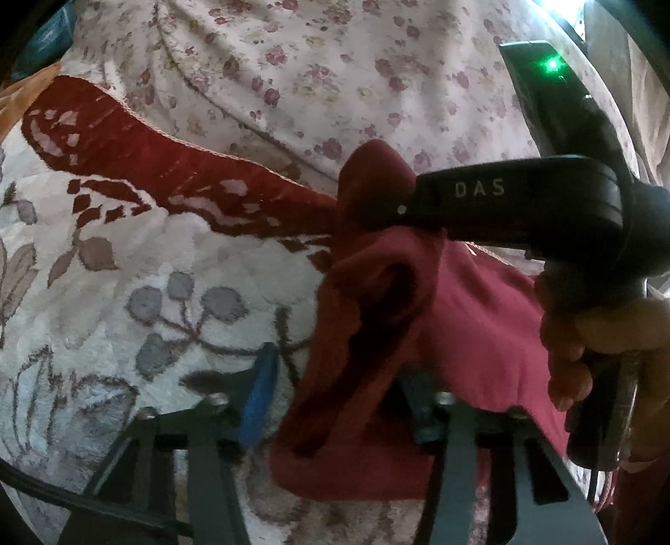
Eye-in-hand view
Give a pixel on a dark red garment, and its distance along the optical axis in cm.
(482,327), 16.0 cm
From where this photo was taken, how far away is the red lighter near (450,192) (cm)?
No red lighter in this image
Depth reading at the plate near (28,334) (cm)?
Not found
